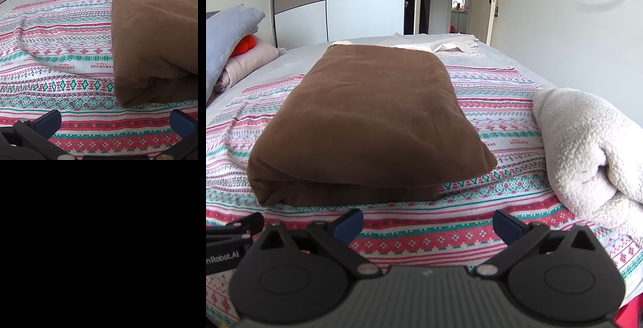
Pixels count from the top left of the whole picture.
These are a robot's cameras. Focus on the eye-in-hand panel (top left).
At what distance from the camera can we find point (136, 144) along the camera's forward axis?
0.177m

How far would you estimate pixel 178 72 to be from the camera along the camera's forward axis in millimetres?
163

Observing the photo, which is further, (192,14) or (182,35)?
(192,14)

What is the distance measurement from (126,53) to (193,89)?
0.095 metres

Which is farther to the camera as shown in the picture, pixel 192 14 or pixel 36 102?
pixel 36 102

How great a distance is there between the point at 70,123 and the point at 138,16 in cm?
16.3

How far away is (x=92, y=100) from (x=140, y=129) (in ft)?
0.256

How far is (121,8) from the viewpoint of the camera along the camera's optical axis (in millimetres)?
251

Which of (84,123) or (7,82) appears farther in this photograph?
(7,82)

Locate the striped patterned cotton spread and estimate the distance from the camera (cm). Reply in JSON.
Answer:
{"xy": [39, 54], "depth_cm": 34.8}

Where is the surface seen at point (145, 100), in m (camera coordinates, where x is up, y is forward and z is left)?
(-0.025, 0.199, -0.056)

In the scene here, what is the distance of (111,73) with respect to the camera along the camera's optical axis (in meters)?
0.271

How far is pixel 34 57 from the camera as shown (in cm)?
32.7

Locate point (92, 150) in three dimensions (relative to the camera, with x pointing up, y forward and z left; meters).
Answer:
(-0.080, 0.180, 0.009)

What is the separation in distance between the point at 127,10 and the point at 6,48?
31.1cm

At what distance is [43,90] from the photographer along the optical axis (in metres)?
0.258

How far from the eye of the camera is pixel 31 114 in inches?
9.03

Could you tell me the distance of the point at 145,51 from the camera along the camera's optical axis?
163 mm
